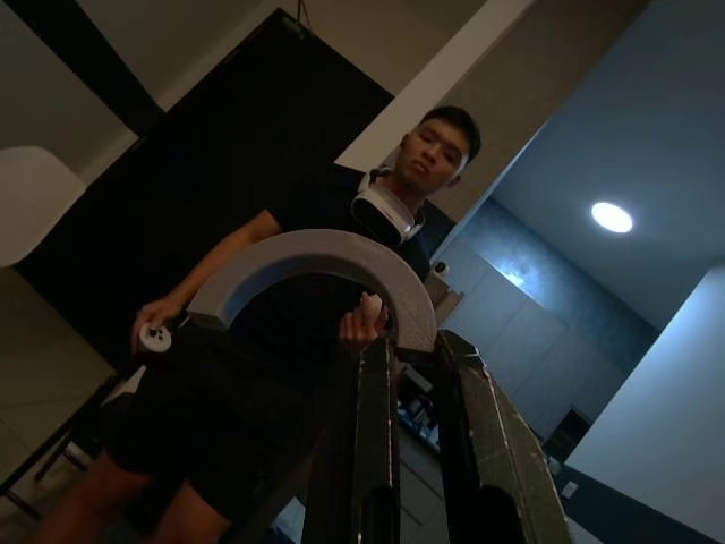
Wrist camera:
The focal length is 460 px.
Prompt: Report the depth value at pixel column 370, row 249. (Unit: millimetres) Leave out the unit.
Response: 120

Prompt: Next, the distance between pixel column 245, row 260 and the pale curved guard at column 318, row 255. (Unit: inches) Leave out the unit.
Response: 0.7

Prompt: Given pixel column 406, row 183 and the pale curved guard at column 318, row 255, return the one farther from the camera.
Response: pixel column 406, row 183

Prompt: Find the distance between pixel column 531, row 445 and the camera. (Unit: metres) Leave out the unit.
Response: 0.073

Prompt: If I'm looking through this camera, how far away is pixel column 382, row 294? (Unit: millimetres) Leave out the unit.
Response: 115

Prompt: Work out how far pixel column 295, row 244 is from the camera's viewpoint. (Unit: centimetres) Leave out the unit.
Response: 12.0

